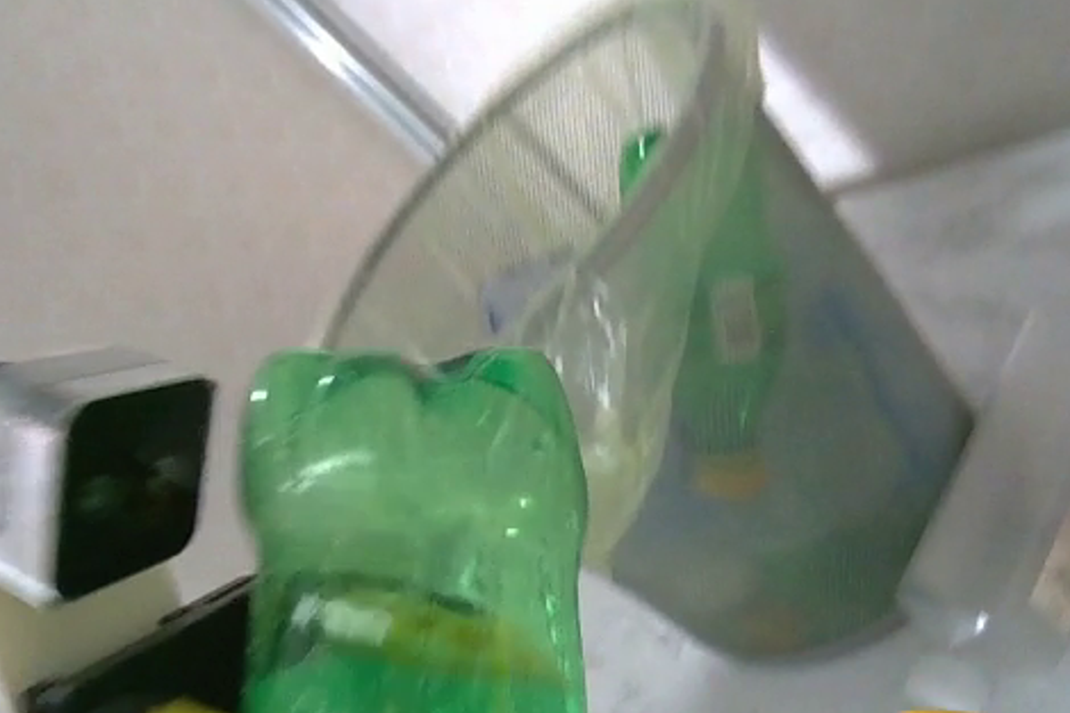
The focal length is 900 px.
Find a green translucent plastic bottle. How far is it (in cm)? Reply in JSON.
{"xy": [738, 310], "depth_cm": 36.1}
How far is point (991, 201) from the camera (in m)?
0.583
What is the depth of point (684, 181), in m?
0.326
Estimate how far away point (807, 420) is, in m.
0.388
